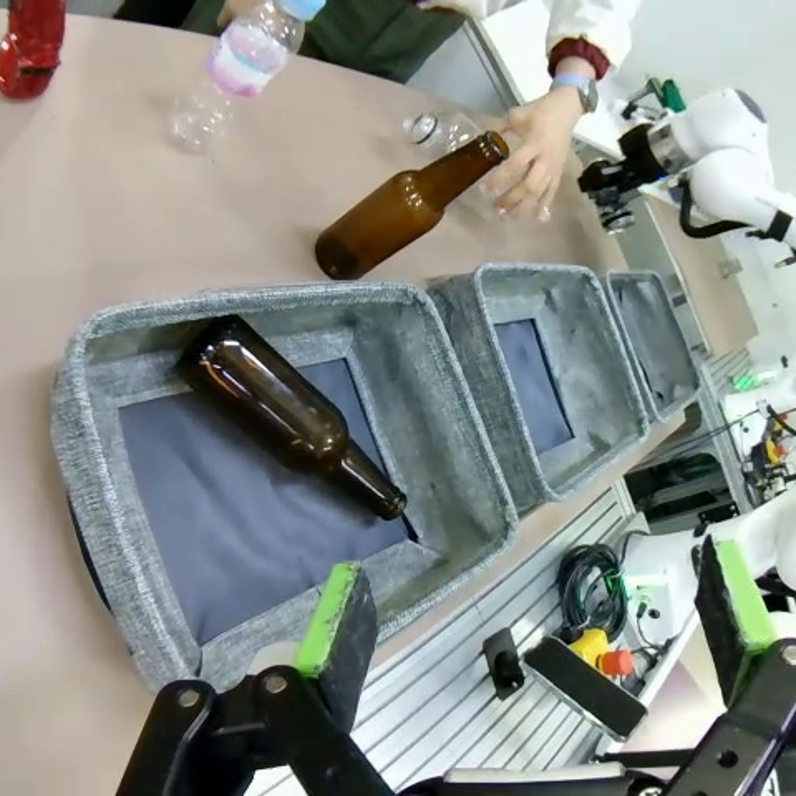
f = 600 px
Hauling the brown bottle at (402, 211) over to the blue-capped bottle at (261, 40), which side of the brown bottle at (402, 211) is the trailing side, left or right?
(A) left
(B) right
B
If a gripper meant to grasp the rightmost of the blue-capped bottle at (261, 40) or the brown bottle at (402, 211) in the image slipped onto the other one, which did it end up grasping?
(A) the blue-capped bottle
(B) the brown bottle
A
